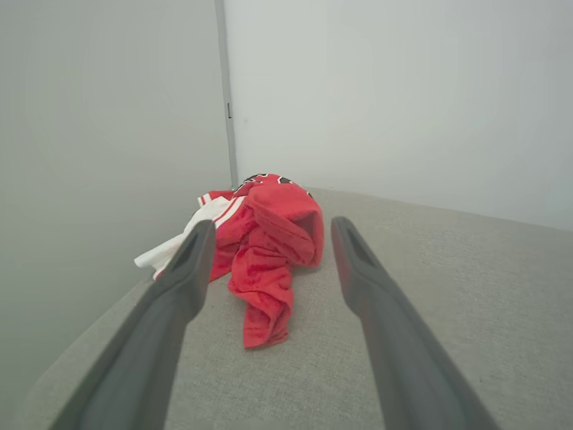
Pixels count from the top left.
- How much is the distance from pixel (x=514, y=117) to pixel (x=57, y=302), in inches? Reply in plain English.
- The Euclidean distance from pixel (x=514, y=117) to pixel (x=57, y=302) measures 32.9in.
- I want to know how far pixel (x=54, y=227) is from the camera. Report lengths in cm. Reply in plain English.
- From the lens, pixel (x=54, y=227) is about 40.7cm away.
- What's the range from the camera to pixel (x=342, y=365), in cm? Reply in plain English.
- Measured from the camera, pixel (x=342, y=365) is 23.4cm away.
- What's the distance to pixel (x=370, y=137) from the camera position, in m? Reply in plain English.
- In this image, the depth of pixel (x=370, y=137) is roughly 0.647m.
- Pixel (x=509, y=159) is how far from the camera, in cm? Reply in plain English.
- Pixel (x=509, y=159) lies at roughly 55.7cm from the camera.
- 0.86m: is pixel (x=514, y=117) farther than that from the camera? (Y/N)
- N
